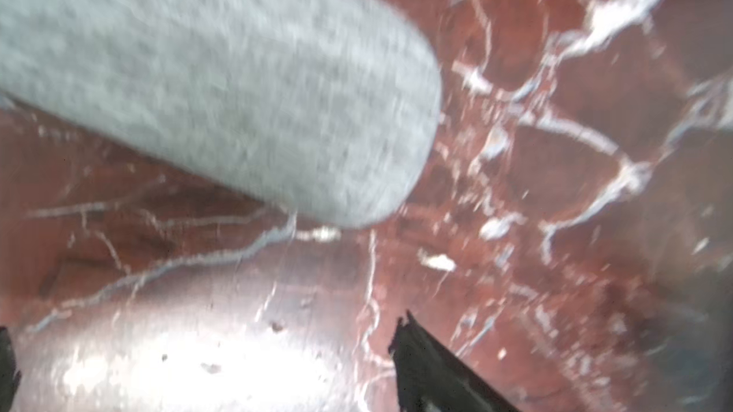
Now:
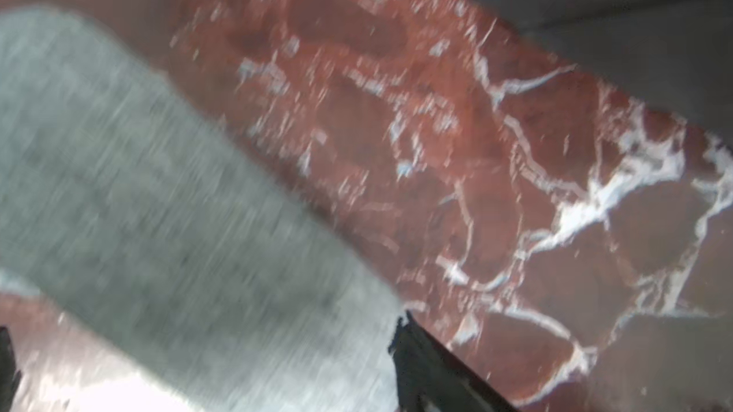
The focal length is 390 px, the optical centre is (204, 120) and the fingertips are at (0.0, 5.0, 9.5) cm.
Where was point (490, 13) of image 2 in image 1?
out of view
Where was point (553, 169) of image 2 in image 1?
out of view
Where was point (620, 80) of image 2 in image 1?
out of view
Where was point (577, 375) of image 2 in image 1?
[628, 194]
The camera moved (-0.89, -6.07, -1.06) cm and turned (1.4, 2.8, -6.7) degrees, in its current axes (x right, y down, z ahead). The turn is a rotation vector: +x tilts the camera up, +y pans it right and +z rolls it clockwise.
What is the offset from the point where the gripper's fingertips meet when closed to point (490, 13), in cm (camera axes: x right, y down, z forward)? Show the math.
Match in image 1: out of view, so can't triangulate
Depth ~ 17.1 cm
Right of the camera ~ 12.6 cm
Down from the camera ~ -4.4 cm
From the fingertips = (right, down, depth) - fingertips = (12.6, -4.4, 17.1) - (0.0, 5.0, 9.5) = (12.6, -9.4, 7.6) cm
If I closed now, would that point be between the fingertips? no
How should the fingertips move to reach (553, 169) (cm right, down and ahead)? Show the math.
Match in image 1: out of view, so can't triangulate
Depth ~ 18.2 cm
Right of the camera ~ 16.4 cm
Down from the camera ~ 2.1 cm
From the fingertips = (right, down, depth) - fingertips = (16.4, 2.1, 18.2) - (0.0, 5.0, 9.5) = (16.4, -2.9, 8.7) cm
If I closed now, would that point be between the fingertips? no
